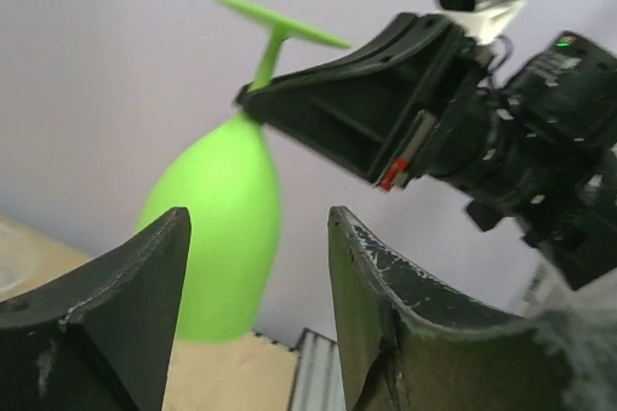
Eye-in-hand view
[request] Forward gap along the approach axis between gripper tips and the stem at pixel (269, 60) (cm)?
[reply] 10.9 centimeters in the pointing direction.
